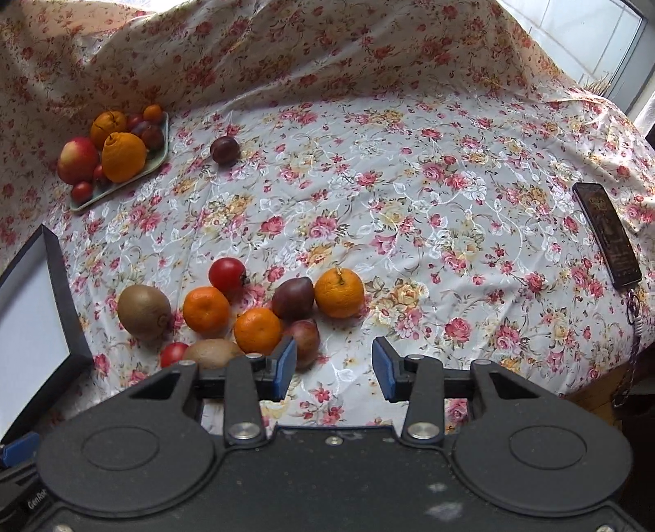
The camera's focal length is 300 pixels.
**Question:** What's the straight distance from the spot at pixel column 287, row 393 over to the spot at pixel column 227, row 294 (cm)? Use a full sentence.
**Answer:** The spot at pixel column 287, row 393 and the spot at pixel column 227, row 294 are 11.1 centimetres apart.

**Question:** Camera distance of the spot at pixel column 287, row 393 (cm)? Use a full sentence.
**Answer:** The camera sees the spot at pixel column 287, row 393 at a depth of 22.7 centimetres.

**Question:** How far away does the spot at pixel column 149, row 222 sit from the point where this was shot (cm)? Use a full sentence.
**Answer:** Relative to the camera, the spot at pixel column 149, row 222 sits at a depth of 31.4 centimetres.

**Question:** The spot at pixel column 279, row 265 is how far from the camera (cm)? Use a full sentence.
**Answer:** From where the picture was taken, the spot at pixel column 279, row 265 is about 28.9 centimetres away.

**Question:** Roughly how far is the spot at pixel column 319, row 160 from the spot at pixel column 159, row 98 in the actual scene (cm)? Use a full sentence.
**Answer:** The direct distance between the spot at pixel column 319, row 160 and the spot at pixel column 159, row 98 works out to 30.1 centimetres.

**Question:** Need the closer of the spot at pixel column 159, row 98 and the spot at pixel column 227, row 294 to the camera. Use a full sentence.
**Answer:** Out of the spot at pixel column 159, row 98 and the spot at pixel column 227, row 294, closest to the camera is the spot at pixel column 227, row 294.

